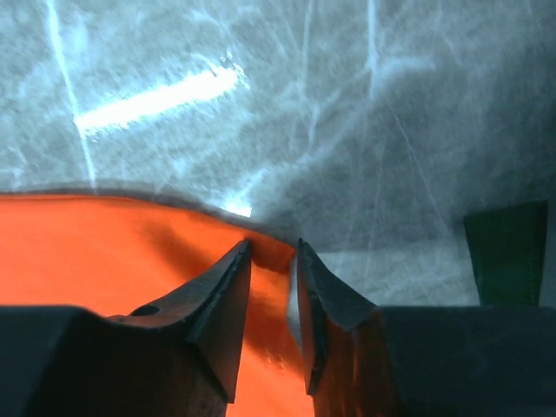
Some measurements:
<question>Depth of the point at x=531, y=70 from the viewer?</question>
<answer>4.5 inches.</answer>
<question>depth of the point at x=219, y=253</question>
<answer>Around 6.2 inches.</answer>
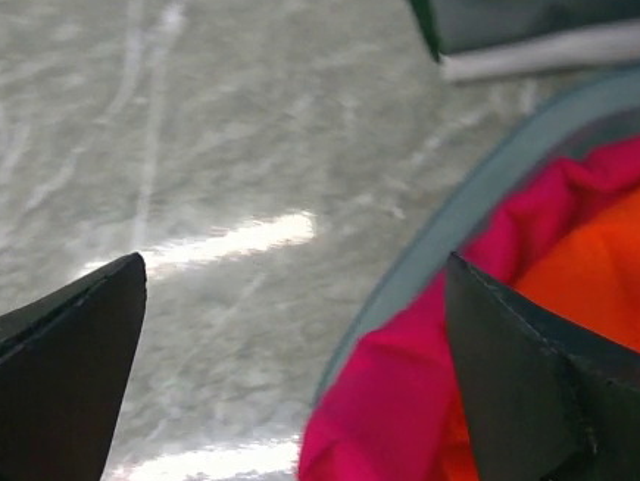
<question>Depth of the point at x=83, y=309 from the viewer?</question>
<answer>4.4 inches.</answer>
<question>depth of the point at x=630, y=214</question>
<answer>Around 8.5 inches.</answer>
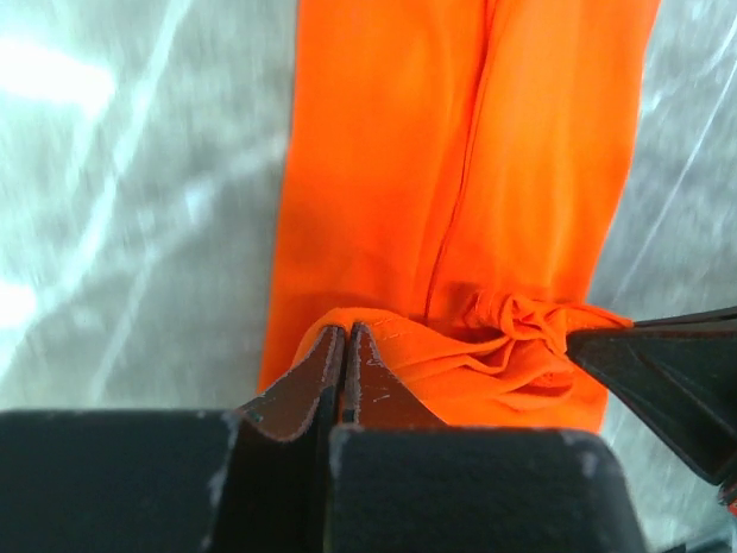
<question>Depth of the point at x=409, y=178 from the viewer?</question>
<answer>8.0 inches.</answer>
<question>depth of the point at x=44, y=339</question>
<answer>Around 6.2 inches.</answer>
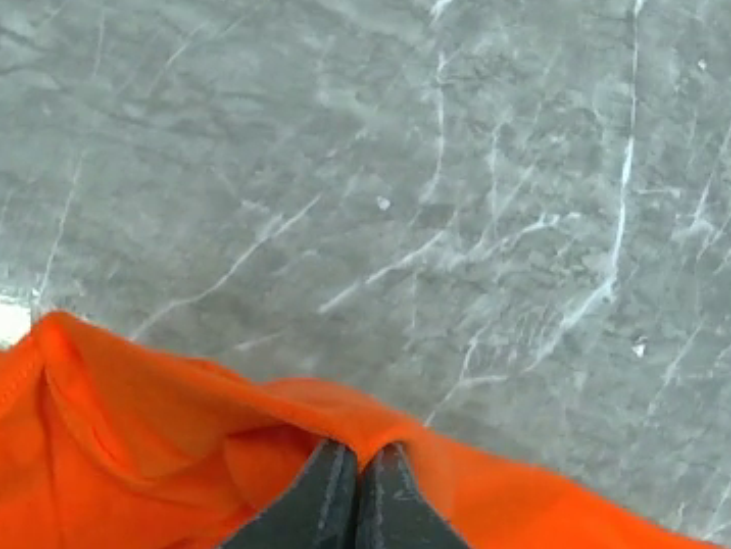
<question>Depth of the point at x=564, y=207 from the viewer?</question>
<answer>17.9 inches.</answer>
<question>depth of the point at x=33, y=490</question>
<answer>Around 10.8 inches.</answer>
